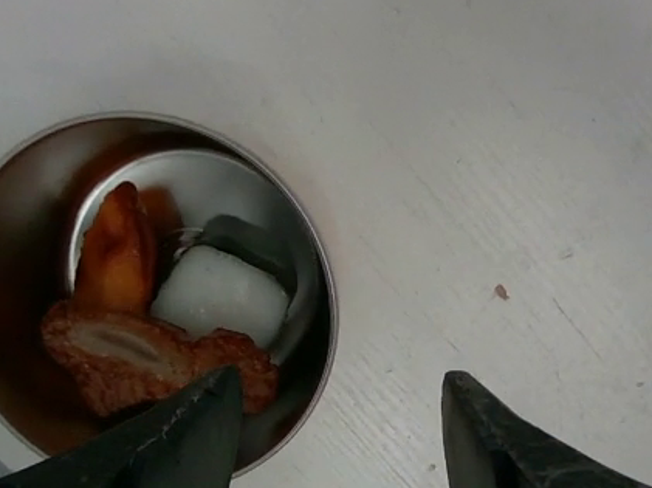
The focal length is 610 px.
To grasp the food at pixel (211, 292), the gripper must open about 2.7 cm.
The estimated length of the food at pixel (211, 292) is 4.0 cm.
Seen from the camera, the food at pixel (211, 292) lies at a depth of 20.6 cm.
